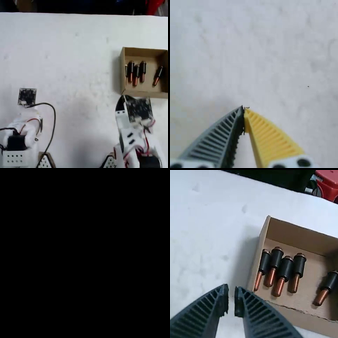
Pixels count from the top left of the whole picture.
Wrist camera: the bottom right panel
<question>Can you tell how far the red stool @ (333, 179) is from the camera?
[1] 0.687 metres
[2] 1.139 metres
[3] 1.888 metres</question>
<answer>[2]</answer>
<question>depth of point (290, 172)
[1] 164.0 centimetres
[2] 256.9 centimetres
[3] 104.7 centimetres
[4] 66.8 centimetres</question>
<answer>[4]</answer>
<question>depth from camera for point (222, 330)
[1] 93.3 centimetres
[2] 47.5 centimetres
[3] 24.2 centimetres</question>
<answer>[3]</answer>
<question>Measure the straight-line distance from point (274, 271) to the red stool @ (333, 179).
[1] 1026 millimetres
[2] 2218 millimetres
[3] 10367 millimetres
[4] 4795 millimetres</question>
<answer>[1]</answer>
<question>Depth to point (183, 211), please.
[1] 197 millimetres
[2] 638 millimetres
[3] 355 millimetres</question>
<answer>[3]</answer>
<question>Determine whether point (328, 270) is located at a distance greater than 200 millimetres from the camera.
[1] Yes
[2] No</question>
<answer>[1]</answer>
